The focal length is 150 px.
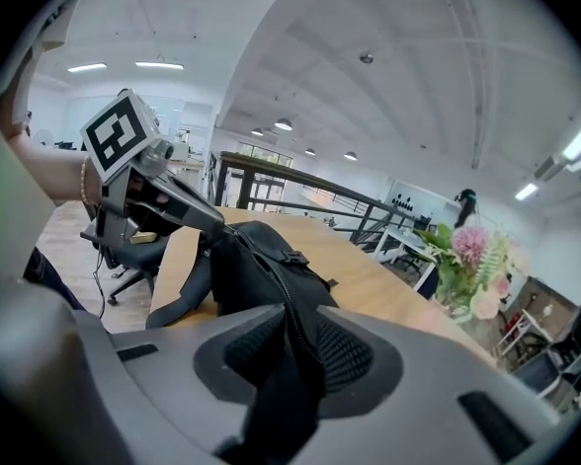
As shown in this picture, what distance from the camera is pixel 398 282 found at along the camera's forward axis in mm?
495

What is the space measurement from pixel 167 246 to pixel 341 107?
5.277 m

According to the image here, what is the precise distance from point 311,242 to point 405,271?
2.896 m

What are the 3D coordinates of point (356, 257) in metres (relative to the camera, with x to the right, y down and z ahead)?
(0.287, 0.109, 0.610)

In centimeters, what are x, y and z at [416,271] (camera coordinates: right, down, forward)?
(267.0, 84.9, 250.1)

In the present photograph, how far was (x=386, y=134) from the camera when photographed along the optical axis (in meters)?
3.918

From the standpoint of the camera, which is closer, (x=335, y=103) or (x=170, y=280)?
(x=170, y=280)

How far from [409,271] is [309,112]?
17.790ft

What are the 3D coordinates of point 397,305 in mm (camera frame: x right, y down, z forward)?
(328, 228, 367)

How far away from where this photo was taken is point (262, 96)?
3.572 meters

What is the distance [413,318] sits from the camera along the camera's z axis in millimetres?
322

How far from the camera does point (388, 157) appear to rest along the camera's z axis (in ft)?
14.549

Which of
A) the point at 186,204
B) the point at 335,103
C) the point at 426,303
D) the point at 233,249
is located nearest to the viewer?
the point at 186,204

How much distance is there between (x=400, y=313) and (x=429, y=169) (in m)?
5.859

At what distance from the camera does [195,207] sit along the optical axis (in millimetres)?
156

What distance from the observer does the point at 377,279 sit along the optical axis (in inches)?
18.93

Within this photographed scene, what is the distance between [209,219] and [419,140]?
5.837 metres

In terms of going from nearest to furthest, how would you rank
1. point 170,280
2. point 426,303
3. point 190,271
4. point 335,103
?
point 170,280 < point 190,271 < point 426,303 < point 335,103

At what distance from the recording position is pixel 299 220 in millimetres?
842

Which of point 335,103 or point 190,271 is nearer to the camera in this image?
point 190,271

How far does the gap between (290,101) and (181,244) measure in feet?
17.376

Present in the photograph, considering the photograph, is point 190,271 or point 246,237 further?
point 190,271

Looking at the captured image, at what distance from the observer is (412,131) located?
306.3 cm
